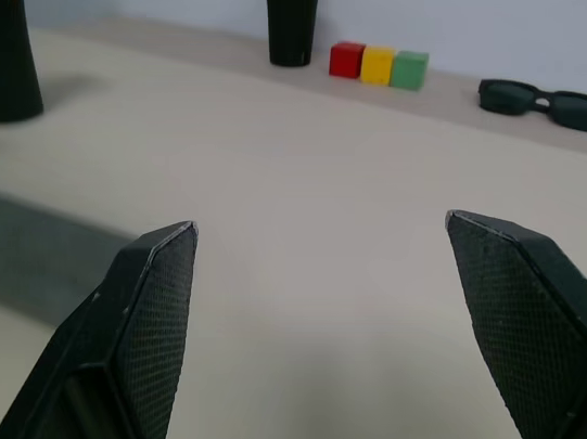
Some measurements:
Prompt: How far is the surface at <541, 413> from me, looking through this camera?
Response: 2.7 in.

Prompt: Which of the surface at <134, 306> and the surface at <177, 233> is at the greater distance from the camera?
Response: The surface at <177, 233>.

Prompt: What's the distance from my viewpoint to the surface at <9, 300>?
Response: 9.0 in.

